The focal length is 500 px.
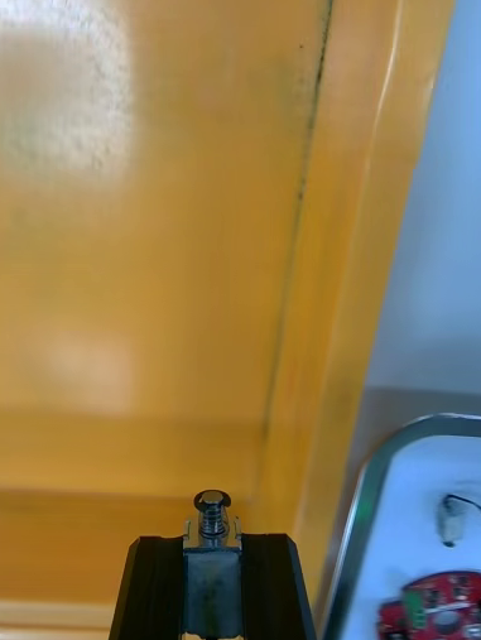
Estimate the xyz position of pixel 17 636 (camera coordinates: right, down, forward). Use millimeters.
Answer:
(-104, 147, 224)

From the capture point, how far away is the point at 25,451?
263 millimetres

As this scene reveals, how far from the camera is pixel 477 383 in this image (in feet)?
0.877

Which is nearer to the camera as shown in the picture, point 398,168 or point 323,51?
point 398,168

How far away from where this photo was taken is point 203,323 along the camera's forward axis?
9.53 inches

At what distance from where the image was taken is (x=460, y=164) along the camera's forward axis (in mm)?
224

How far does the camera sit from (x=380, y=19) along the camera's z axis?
15.2 centimetres

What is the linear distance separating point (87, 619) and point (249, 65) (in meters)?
0.252

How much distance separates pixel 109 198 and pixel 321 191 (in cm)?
9.2

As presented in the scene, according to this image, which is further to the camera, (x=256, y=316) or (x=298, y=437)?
(x=256, y=316)

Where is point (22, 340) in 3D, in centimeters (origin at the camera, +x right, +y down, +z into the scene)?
(-10.7, 1.0, 23.9)

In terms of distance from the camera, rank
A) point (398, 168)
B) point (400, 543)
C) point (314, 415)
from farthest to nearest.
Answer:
point (400, 543) → point (314, 415) → point (398, 168)

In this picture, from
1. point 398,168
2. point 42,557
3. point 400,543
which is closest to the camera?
point 398,168

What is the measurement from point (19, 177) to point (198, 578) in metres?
0.183

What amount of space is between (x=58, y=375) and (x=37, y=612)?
0.355ft

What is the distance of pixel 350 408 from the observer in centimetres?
18.7

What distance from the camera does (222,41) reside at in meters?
0.197

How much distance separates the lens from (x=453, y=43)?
8.10 inches

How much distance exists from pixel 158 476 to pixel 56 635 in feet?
0.286

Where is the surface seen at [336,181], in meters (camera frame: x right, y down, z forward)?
(0.035, -0.050, 0.181)

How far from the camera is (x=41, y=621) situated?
22.1cm

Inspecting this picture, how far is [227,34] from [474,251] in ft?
0.487

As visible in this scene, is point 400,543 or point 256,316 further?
point 400,543
